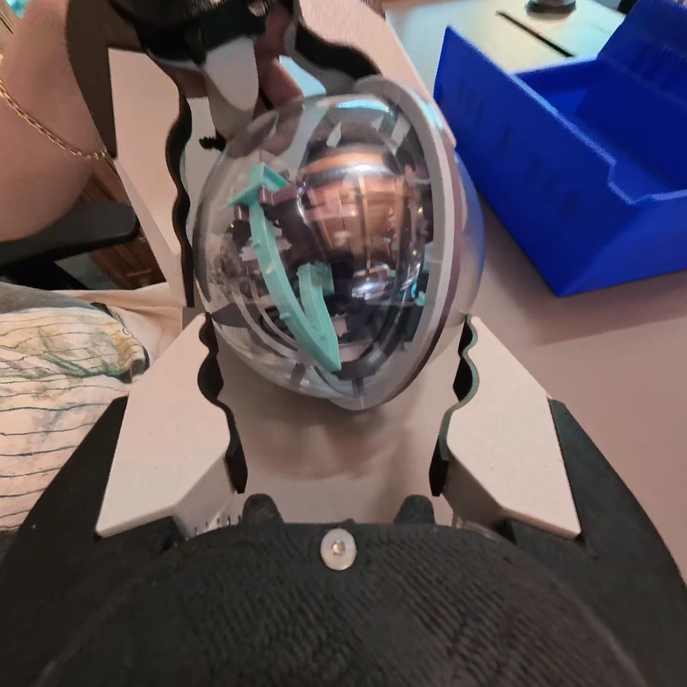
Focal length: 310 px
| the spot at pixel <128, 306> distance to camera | 32.1 centimetres |
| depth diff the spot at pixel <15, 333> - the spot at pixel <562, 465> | 14.0 centimetres |
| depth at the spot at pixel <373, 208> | 11.0 centimetres |
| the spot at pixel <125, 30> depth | 11.6 centimetres |
